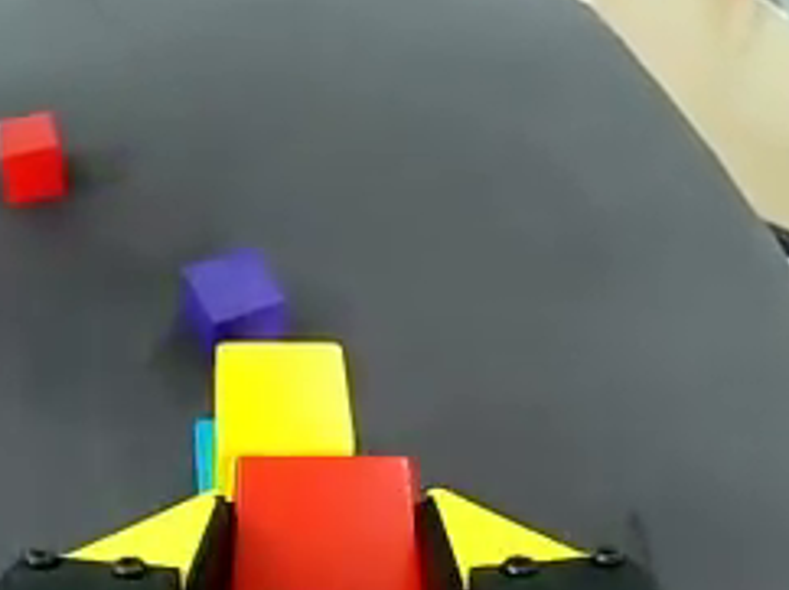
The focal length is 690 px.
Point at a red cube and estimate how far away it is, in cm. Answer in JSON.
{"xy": [27, 141], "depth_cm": 29.7}
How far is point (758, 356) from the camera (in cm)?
30.6
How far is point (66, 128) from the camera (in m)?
0.35
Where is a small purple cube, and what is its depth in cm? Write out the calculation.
Location: (233, 291)
Edge pixels: (183, 303), (280, 291)
Span in pixels = √((280 − 183)² + (303 − 291)²) = 98 px
Physical span ≈ 3.7 cm
Depth = focal length × physical span ÷ span in pixels = 690 × 3.7 ÷ 98 = 26.1 cm
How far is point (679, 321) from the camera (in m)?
0.32
